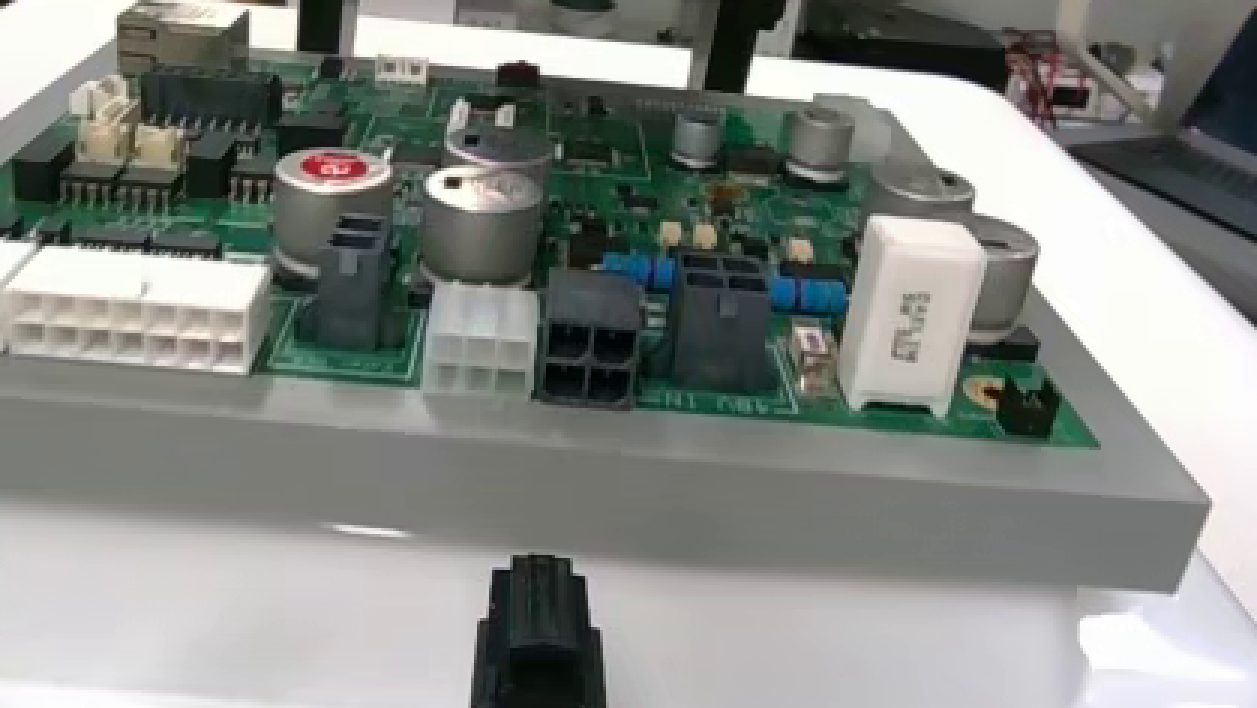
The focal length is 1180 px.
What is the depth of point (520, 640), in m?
0.11
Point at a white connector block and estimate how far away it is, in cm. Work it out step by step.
Pixel: (490, 343)
Endpoints: (428, 337), (536, 347)
Size in the image = √((536 − 428)² + (347 − 337)²) = 108 px
True size ≈ 1.4 cm
Depth = focal length × true size ÷ size in the image = 1180 × 1.4 ÷ 108 = 15.3 cm
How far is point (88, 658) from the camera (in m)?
0.17
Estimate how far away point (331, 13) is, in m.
0.31
